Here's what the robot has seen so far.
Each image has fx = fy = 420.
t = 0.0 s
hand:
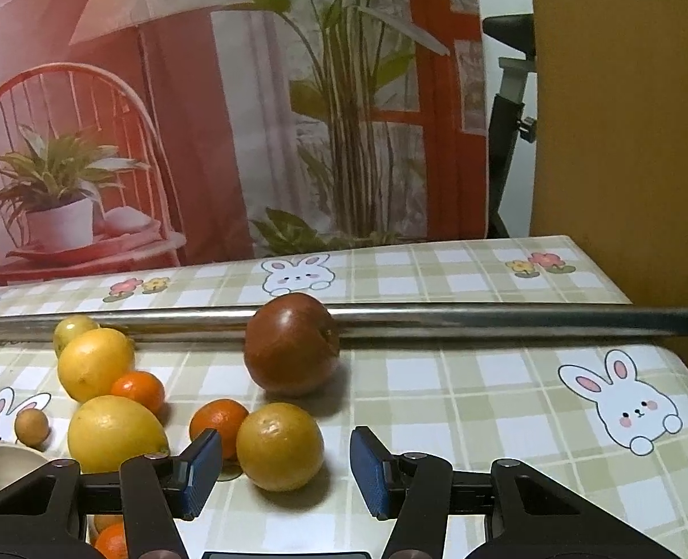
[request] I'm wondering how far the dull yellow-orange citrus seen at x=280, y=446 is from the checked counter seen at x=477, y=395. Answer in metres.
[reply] 0.137 m
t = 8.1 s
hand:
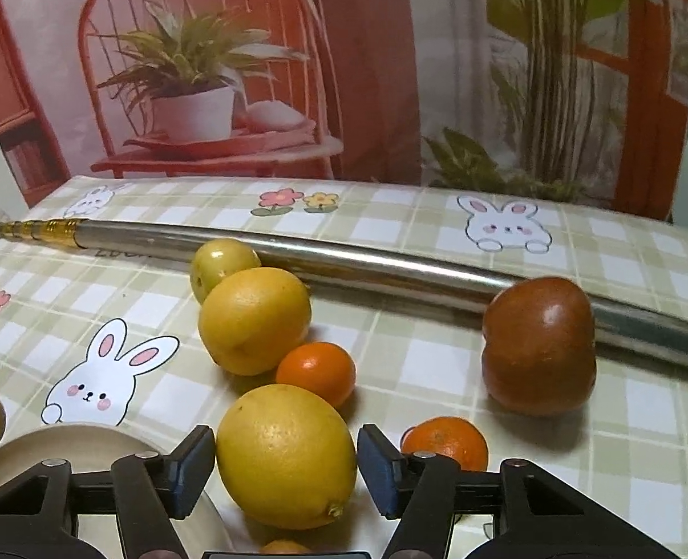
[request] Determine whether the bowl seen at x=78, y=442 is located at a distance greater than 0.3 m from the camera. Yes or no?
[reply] No
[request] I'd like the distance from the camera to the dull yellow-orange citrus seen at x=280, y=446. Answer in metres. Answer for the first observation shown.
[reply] 0.190 m
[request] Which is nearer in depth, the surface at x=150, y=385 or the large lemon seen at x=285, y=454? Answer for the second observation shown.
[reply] The large lemon seen at x=285, y=454
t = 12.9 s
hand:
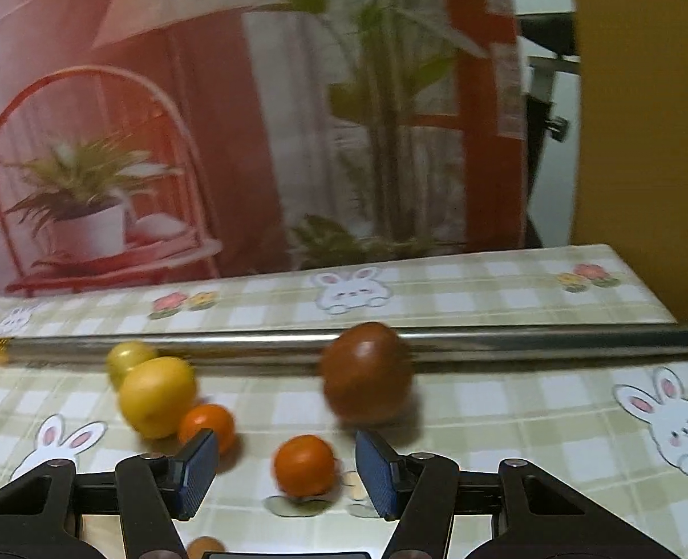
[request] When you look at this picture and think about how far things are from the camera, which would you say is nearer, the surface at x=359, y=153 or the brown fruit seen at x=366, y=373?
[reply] The brown fruit seen at x=366, y=373
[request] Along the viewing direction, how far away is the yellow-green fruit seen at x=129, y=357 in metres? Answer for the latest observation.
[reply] 0.292 m
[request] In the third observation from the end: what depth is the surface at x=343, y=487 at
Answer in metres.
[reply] 0.206 m
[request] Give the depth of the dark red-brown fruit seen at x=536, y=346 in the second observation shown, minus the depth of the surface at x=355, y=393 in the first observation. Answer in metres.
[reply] -0.106 m
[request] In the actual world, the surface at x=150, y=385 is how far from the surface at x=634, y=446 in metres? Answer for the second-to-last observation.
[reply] 0.272 m
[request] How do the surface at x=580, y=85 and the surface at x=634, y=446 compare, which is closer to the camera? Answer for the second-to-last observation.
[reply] The surface at x=634, y=446
